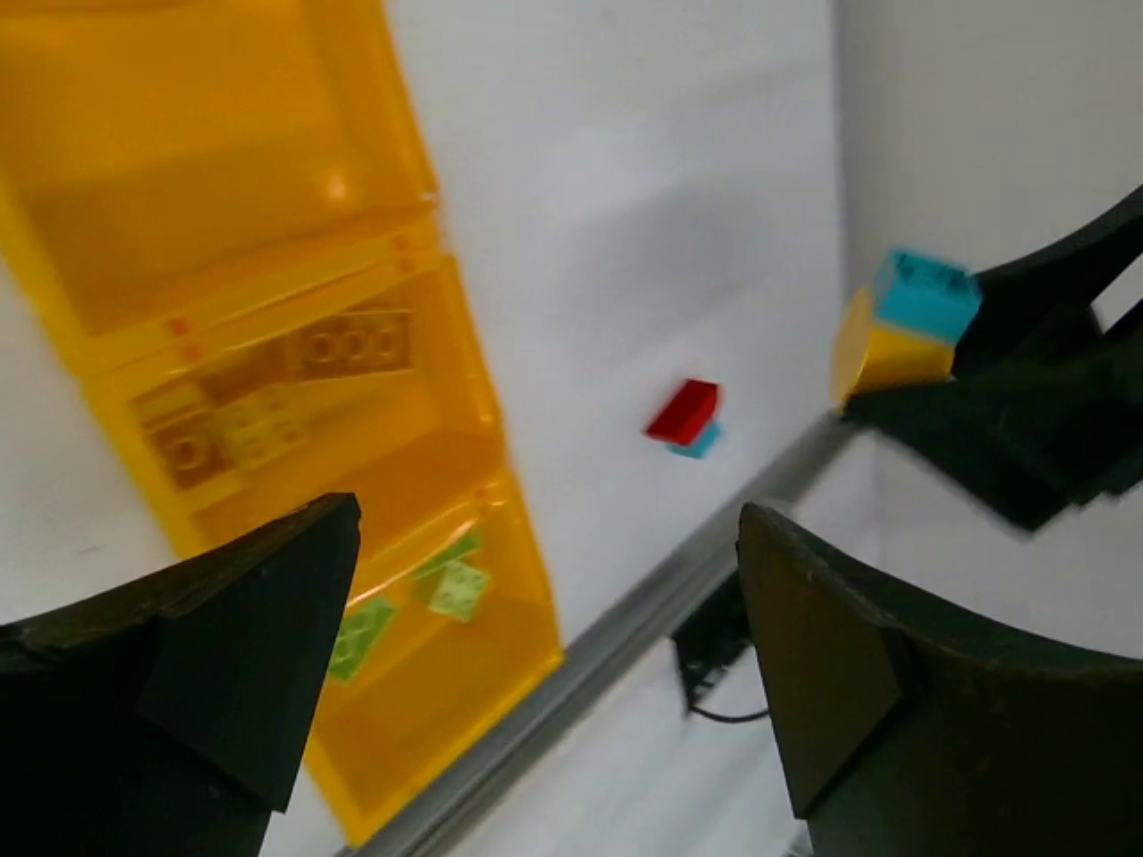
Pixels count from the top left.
**For a two-finger grasp, how wide is the teal rounded brick at (x=926, y=295) in m?**
About 0.038 m.

